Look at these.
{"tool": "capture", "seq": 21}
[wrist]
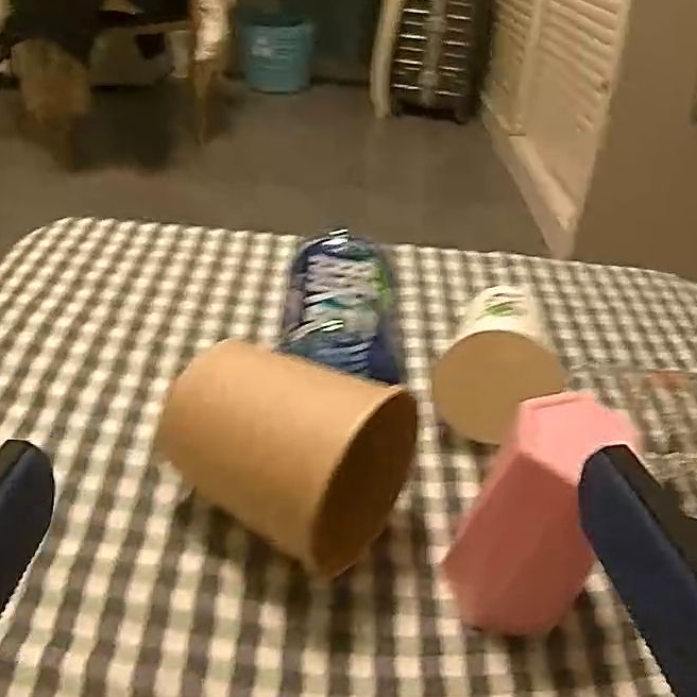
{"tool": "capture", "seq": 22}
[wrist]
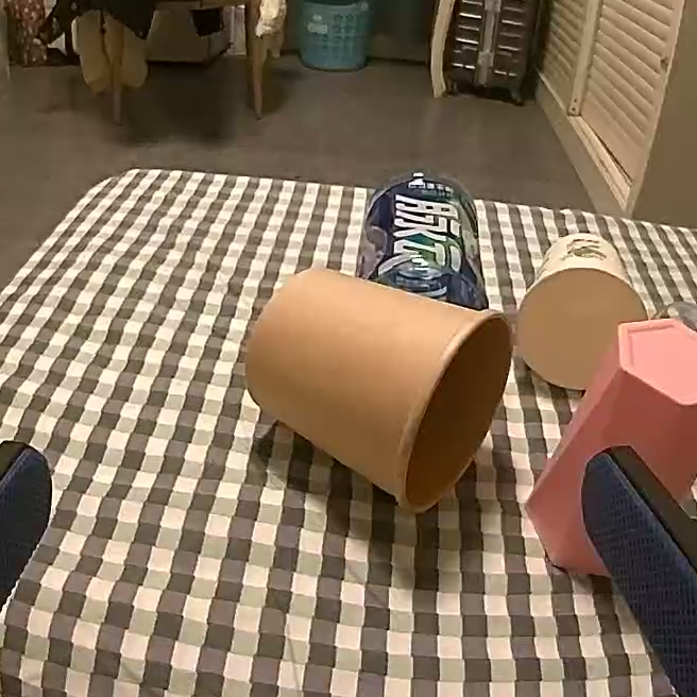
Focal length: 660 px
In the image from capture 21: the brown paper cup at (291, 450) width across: 2.9 inches
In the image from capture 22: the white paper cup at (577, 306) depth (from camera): 12.3 inches
